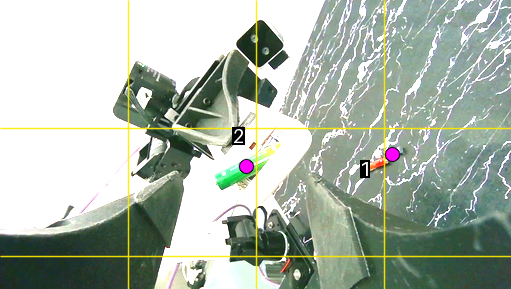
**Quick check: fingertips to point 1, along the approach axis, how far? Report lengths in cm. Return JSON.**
{"value_cm": 15.9}

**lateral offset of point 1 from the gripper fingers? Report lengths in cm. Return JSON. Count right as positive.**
{"right_cm": 21.6}

